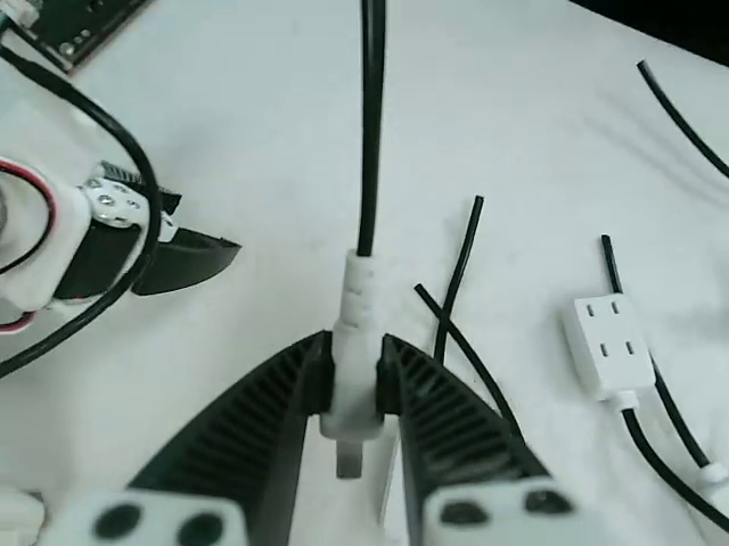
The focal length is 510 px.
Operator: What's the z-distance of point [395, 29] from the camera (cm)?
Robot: 41.7 centimetres
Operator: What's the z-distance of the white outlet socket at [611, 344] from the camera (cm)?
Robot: 24.6 centimetres
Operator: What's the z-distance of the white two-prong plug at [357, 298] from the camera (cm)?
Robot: 11.9 centimetres
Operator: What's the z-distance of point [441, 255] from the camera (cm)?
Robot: 29.4 centimetres
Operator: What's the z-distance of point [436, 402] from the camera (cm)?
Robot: 10.2 centimetres
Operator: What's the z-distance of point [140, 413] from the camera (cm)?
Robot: 24.8 centimetres
